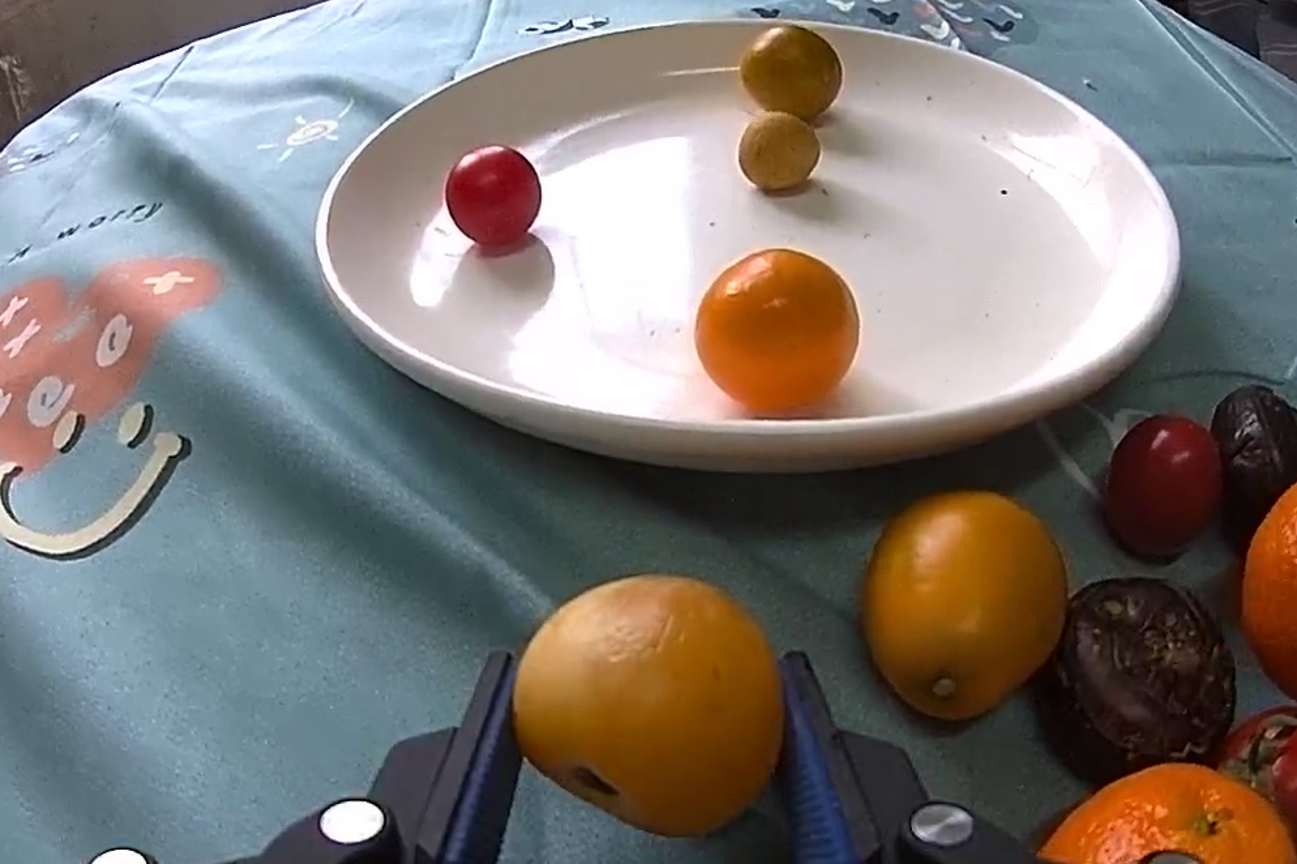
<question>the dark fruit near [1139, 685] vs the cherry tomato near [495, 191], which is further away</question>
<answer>That's the cherry tomato.</answer>
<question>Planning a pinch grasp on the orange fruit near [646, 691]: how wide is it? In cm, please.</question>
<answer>3.7cm, roughly.</answer>
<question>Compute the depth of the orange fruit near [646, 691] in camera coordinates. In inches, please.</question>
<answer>Its depth is about 3.9in.</answer>
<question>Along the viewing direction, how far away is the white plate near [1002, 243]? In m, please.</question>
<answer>I'd say 0.225m.</answer>
